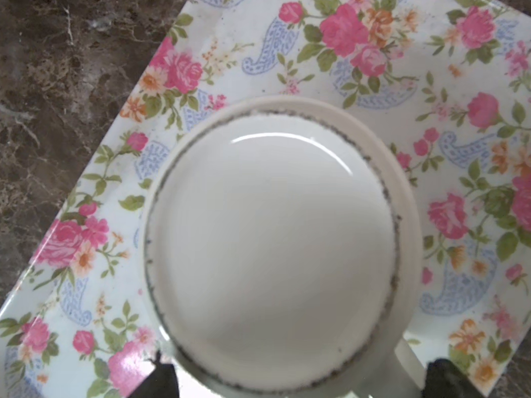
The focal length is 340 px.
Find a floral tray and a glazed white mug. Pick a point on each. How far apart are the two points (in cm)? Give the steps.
Floral tray: at (507, 116), depth ~ 16.1 cm
Glazed white mug: at (281, 232), depth ~ 8.9 cm
Gap across the image ~ 11.1 cm
Depth gap = 16.1 - 8.9 = 7.2 cm
Total distance = sqrt(gap across the image**2 + depth gap**2) = sqrt(11.1**2 + 7.2**2) = 13.2 cm
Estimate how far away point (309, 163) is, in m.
0.090
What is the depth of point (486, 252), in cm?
15.7
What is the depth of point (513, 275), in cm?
15.3
